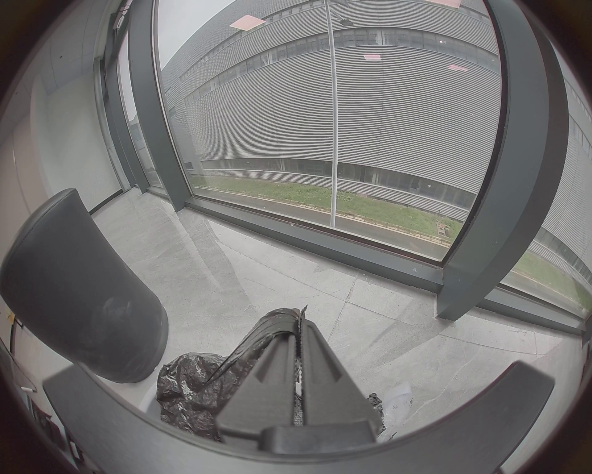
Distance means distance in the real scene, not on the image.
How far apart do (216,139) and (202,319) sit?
27.71 inches

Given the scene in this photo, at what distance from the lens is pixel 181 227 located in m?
0.772

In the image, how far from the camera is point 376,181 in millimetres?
389

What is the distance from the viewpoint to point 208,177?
2.565 feet

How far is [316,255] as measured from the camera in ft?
1.755

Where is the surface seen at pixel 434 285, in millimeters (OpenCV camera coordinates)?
(393, 132, 351)

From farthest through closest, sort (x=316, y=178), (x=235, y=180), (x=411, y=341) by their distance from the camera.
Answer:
(x=235, y=180) > (x=316, y=178) > (x=411, y=341)

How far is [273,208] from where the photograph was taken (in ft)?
2.149

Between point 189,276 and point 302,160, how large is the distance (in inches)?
22.05

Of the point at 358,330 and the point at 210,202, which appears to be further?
the point at 210,202

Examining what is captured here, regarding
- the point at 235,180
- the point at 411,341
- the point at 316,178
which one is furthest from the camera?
the point at 235,180

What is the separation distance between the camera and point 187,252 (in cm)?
61.3

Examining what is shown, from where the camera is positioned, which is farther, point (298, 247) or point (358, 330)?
point (298, 247)

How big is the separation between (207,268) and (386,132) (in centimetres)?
68.4

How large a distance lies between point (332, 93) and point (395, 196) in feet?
1.029

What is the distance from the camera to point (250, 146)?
0.535m

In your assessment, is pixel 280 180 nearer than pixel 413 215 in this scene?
No

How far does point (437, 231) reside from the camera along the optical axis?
13.99 inches

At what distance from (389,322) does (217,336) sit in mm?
441

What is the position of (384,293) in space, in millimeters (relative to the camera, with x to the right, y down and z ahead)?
(251, 154, 400)

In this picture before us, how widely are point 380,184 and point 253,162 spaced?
1.509ft

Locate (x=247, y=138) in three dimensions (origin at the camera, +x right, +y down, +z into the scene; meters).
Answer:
(-0.177, -0.368, 0.519)

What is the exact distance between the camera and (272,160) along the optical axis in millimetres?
528
